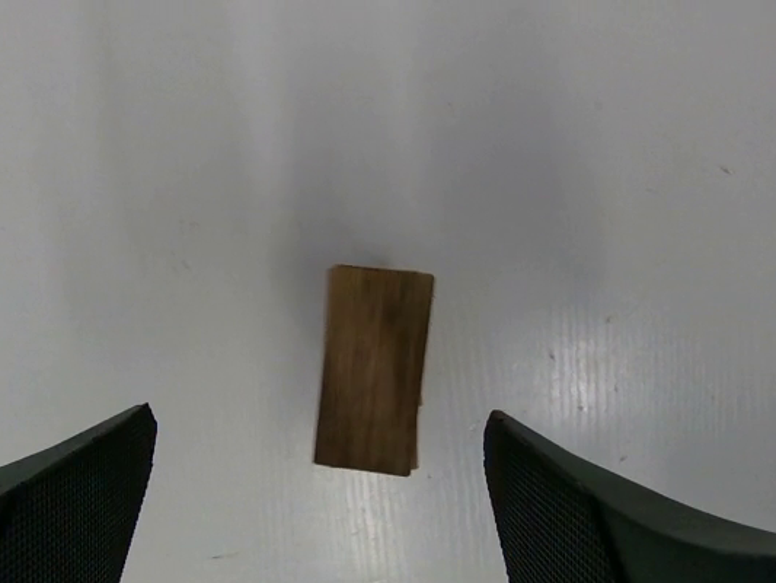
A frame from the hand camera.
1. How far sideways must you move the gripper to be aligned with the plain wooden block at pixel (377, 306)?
1.8 cm right
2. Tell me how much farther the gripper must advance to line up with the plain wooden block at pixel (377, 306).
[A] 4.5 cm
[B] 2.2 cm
A
